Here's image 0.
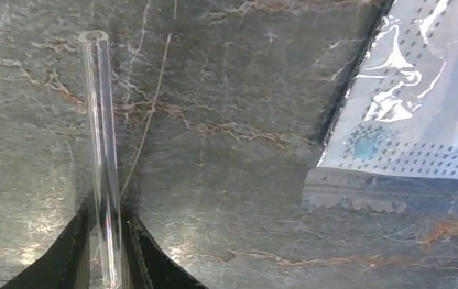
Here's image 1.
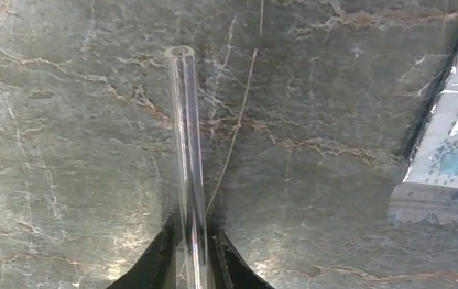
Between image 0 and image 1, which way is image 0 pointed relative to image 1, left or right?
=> right
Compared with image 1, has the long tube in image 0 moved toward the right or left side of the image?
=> left
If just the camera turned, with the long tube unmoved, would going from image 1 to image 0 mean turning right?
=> yes
